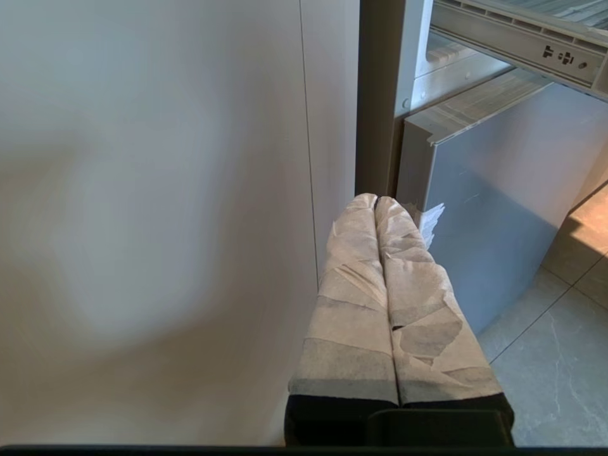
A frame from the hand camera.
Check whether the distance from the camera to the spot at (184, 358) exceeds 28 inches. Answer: No
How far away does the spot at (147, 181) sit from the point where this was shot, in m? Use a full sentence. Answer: The z-distance from the camera to the spot at (147, 181) is 0.318 metres.
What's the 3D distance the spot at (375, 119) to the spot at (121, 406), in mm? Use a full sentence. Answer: The spot at (375, 119) and the spot at (121, 406) are 408 millimetres apart.
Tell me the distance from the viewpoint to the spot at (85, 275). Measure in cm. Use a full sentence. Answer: The spot at (85, 275) lies at roughly 32.8 centimetres from the camera.
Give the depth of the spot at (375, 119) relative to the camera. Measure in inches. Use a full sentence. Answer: From the lens, the spot at (375, 119) is about 18.1 inches away.
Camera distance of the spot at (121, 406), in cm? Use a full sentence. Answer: Along the camera's viewing axis, the spot at (121, 406) is 43.6 centimetres out.
